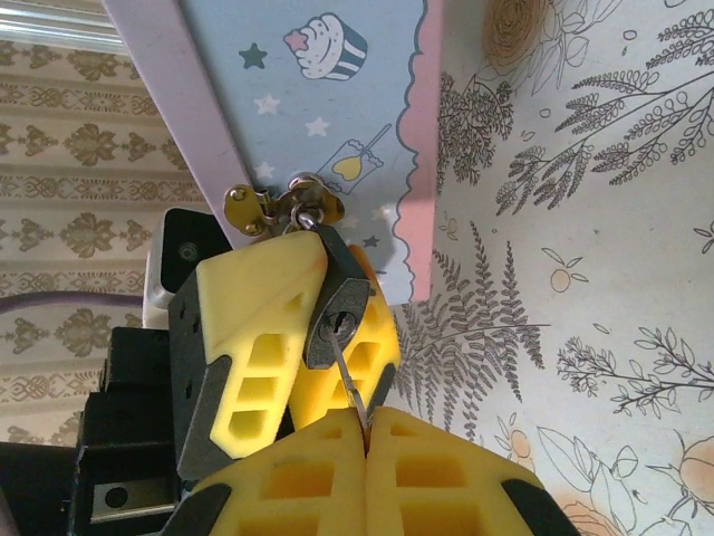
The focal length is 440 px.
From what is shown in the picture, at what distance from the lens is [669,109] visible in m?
0.109

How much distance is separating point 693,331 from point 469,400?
0.111 m

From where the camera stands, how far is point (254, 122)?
12.2 centimetres

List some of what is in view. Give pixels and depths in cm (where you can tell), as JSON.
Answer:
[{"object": "small dark padlock", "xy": [341, 304], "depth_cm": 11.3}, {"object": "thin key", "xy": [357, 395]}, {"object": "pale blue cartoon tin", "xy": [324, 89], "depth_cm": 11.6}]

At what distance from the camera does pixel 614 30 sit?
12.4 centimetres

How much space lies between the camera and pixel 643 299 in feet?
0.384

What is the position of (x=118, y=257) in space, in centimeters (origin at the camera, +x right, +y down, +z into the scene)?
(-35.8, -1.5, 64.2)

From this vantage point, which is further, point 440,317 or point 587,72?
point 440,317

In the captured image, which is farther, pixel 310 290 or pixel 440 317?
pixel 440 317

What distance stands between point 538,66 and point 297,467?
5.94 inches

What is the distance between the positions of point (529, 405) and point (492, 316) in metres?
0.038

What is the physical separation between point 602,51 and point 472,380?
5.35 inches

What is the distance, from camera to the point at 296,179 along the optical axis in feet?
0.448

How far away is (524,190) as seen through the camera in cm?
16.2

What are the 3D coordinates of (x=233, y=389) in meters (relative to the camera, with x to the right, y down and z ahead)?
(-0.032, 0.031, 0.111)

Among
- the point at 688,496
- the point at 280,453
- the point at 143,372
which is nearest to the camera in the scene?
the point at 280,453

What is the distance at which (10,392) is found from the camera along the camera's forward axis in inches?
22.50

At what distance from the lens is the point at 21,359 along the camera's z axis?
58.2 cm
